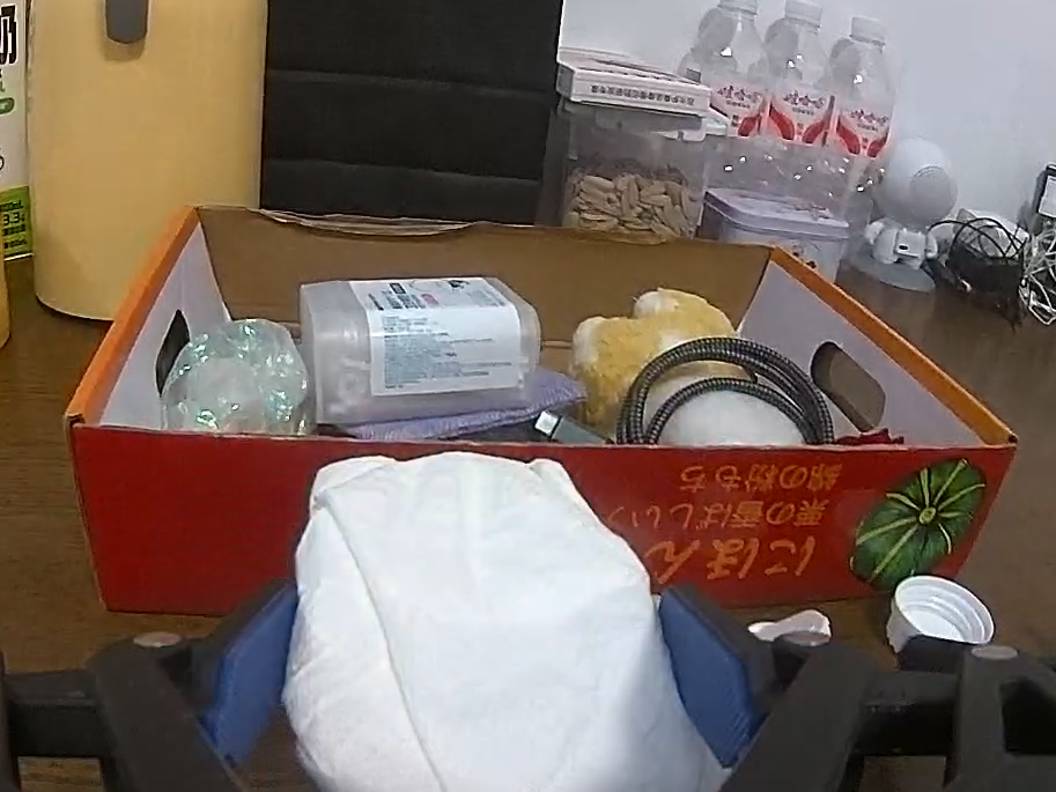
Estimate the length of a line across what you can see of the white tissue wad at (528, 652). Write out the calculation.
Real span ≈ 5.9 cm
Edges: (294, 631), (670, 666)
Span in the image = √((670 - 294)² + (666 - 631)²) = 378 px
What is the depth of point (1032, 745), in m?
0.08
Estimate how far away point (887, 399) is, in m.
0.36
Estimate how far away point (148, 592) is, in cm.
25.3
